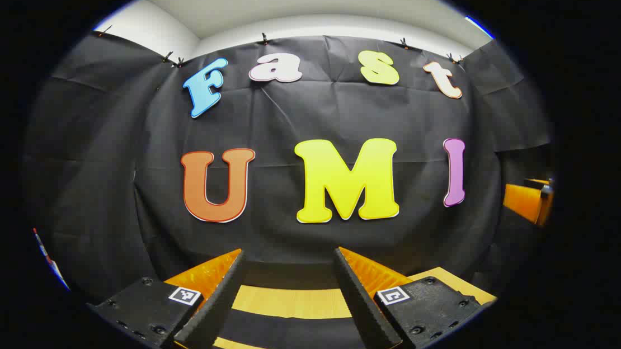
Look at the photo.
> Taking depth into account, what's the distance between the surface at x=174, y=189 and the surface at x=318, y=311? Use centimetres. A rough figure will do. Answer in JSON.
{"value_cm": 67}
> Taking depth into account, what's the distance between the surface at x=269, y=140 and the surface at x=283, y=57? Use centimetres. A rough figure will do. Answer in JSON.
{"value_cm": 44}
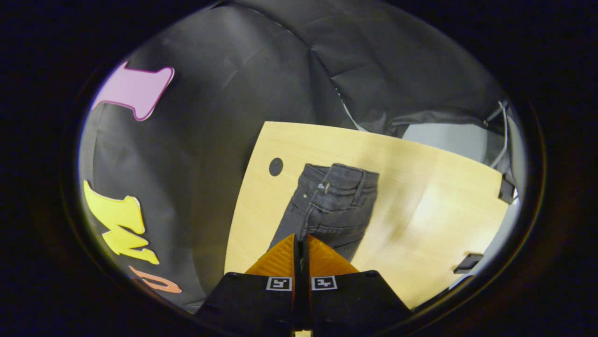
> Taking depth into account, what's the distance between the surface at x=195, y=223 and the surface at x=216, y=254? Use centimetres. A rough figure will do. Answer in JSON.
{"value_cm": 22}
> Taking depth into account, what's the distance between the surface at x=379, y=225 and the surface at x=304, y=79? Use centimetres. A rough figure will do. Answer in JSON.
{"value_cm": 58}
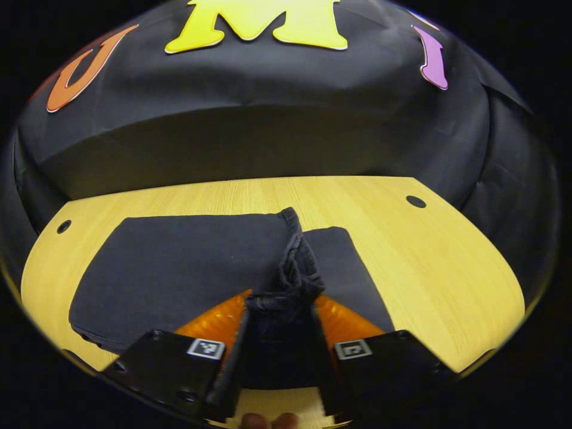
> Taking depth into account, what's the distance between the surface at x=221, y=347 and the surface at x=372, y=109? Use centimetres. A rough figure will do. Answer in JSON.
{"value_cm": 43}
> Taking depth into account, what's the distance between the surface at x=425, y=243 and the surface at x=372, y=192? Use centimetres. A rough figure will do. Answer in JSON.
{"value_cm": 16}
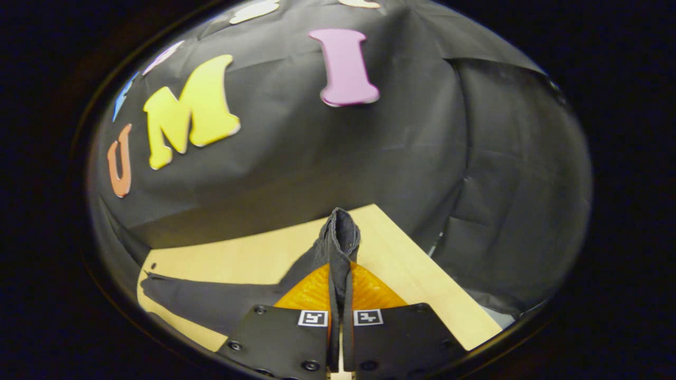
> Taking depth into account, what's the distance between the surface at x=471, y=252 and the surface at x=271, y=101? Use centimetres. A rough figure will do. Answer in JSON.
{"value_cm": 106}
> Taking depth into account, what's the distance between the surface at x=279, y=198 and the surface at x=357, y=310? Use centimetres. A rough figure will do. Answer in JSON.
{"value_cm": 43}
